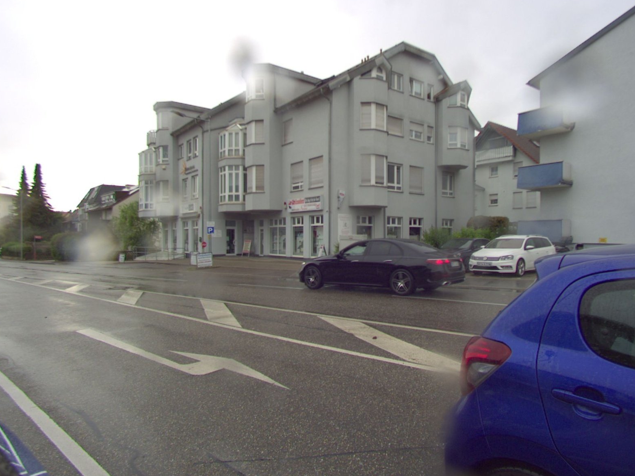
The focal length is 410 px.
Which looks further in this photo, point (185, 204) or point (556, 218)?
point (185, 204)

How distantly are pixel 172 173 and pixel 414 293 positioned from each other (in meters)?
27.2

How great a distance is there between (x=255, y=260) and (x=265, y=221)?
9.28 feet

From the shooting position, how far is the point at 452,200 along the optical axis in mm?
28299

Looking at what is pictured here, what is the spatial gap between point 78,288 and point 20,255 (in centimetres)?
4788

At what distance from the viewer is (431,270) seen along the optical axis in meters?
9.49

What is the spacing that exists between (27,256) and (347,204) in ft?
154

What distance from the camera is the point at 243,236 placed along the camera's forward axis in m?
30.3

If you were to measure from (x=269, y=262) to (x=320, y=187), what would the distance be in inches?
227

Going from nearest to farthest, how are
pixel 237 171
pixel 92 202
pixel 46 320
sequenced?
1. pixel 46 320
2. pixel 237 171
3. pixel 92 202

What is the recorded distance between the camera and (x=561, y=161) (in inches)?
729

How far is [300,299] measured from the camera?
10.1 metres

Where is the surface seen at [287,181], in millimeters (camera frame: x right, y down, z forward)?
(-1917, -3456, 25744)

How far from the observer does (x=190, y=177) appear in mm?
30720

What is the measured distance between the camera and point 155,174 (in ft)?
113

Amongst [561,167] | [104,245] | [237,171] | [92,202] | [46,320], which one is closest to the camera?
[46,320]

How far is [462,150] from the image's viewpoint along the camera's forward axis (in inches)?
1059

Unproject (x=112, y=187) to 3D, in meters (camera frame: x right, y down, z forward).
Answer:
(-36.88, -8.82, 73.76)

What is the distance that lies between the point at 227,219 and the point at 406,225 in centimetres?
1282

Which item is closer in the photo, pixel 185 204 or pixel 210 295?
pixel 210 295

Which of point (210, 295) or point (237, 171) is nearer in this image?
point (210, 295)

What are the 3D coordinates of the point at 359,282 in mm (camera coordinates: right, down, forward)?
(1153, 1176, 11085)

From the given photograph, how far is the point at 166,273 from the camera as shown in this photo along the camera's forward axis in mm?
22021
